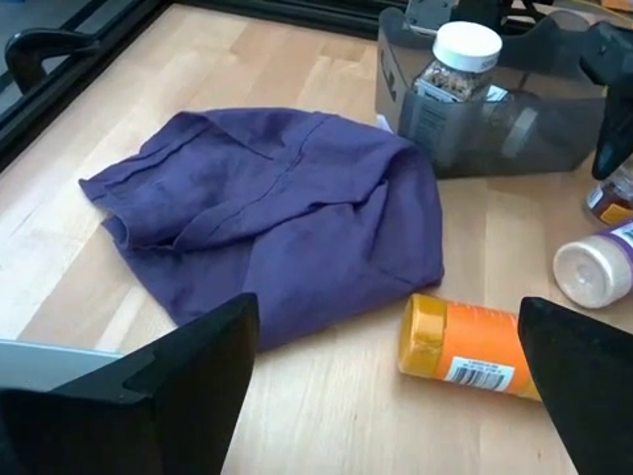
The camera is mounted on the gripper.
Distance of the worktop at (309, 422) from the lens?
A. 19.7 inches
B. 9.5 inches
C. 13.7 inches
B.
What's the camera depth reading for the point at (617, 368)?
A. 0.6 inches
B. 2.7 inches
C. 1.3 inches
B.
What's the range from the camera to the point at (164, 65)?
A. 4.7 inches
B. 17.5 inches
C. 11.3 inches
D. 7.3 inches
B.
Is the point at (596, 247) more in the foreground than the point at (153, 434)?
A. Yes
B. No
B.
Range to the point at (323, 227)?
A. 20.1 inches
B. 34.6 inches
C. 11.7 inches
C.
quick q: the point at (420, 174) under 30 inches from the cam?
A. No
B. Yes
B.
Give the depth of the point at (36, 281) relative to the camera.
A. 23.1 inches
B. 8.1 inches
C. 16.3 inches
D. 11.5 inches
D.
